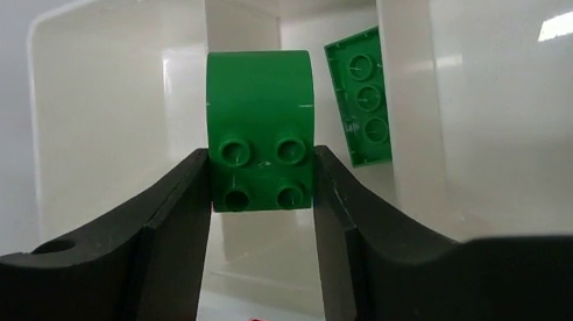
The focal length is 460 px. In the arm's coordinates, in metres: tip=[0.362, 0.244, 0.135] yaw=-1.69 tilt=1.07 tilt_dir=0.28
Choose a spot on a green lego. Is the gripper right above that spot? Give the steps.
Green lego: pixel (259, 91)
Going straight down, the gripper lands at: (262, 156)
Error right in the picture ≈ 0.011 m
Error up in the picture ≈ 0.020 m
Picture right, in the arm's axes = (cos(yaw), sin(yaw)) = (cos(-1.69), sin(-1.69)) = (-0.119, -0.993)
Picture up, in the arm's axes = (-sin(yaw), cos(yaw)) = (0.993, -0.119)
Move = error right × picture right + error up × picture up = 0.011 × (-0.119, -0.993) + 0.020 × (0.993, -0.119) = (0.019, -0.013) m
Target = tip + move = (0.362, 0.244) + (0.019, -0.013) = (0.381, 0.231) m
Distance to move = √(0.019² + (-0.013)²) = 0.023 m
Lined up (within 0.02 m)? 0.023 ≥ 0.02, so no
